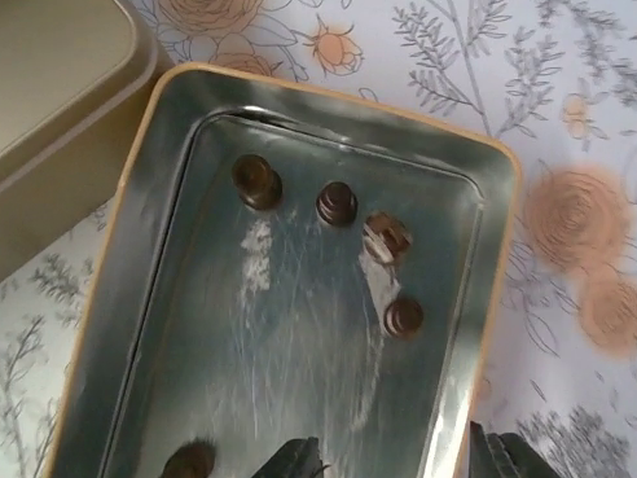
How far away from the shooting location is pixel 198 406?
0.212 metres

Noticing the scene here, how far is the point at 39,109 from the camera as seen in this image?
0.223 m

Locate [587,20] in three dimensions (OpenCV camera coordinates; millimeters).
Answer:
(113, -92, 224)

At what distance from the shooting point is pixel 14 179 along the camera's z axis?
6.76 inches

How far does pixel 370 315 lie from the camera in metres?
0.212

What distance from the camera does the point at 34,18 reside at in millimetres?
228

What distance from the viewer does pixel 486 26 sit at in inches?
8.87

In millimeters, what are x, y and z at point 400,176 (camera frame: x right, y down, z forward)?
(33, -24, 216)

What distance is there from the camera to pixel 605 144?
21.8cm

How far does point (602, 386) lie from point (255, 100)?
0.173 meters

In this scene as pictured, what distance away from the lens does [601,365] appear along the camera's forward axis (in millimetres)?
207

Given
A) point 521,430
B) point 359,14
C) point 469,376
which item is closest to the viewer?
point 469,376

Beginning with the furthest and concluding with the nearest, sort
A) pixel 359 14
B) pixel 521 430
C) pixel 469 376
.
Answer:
pixel 359 14
pixel 521 430
pixel 469 376

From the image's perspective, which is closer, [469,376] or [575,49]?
[469,376]

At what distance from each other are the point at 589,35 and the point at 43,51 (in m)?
0.215

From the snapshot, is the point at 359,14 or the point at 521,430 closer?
the point at 521,430

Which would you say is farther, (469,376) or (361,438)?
(361,438)

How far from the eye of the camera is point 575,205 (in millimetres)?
215

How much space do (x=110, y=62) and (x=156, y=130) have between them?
2.3 centimetres

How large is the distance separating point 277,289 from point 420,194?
0.216 feet

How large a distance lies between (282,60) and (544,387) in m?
0.166

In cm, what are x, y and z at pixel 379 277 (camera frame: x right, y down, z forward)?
(2.4, 1.5, 21.3)

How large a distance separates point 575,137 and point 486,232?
0.059 metres
